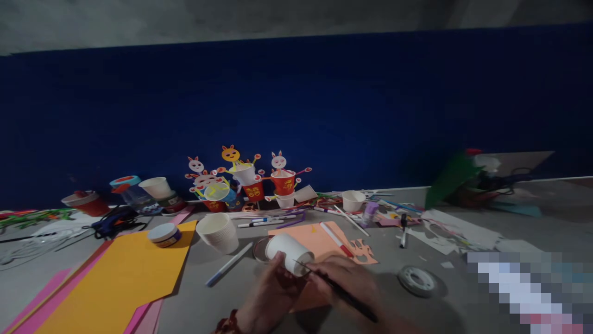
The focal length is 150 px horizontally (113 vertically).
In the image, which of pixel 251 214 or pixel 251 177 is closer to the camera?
pixel 251 177

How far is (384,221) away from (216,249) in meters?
0.46

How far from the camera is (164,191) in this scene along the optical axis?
49.0 centimetres

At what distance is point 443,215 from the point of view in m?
0.44

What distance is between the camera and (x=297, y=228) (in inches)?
17.17

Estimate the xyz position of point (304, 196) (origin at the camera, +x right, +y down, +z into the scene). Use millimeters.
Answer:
(47, 132, 519)

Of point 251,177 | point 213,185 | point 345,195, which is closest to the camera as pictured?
point 213,185

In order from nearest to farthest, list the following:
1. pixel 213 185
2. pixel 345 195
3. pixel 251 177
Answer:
pixel 213 185 → pixel 251 177 → pixel 345 195

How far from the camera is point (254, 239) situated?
1.314ft

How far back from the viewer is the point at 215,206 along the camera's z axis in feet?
1.68

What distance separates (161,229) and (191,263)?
0.14 meters

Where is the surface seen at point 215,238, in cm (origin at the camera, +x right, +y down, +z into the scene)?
(-16.5, 20.5, 32.4)

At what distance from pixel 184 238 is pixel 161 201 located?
19.8 centimetres

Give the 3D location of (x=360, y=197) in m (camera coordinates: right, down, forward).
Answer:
(0.227, 0.126, 0.489)

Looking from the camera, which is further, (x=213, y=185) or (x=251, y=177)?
(x=251, y=177)

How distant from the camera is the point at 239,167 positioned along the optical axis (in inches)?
17.93

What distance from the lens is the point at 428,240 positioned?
1.222 ft

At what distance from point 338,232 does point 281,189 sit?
0.23 m

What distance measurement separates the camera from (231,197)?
44.5 cm

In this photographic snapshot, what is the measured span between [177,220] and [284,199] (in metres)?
0.38

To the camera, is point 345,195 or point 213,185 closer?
point 213,185

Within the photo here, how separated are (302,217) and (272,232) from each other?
108 millimetres

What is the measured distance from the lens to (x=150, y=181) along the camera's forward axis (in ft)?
1.58
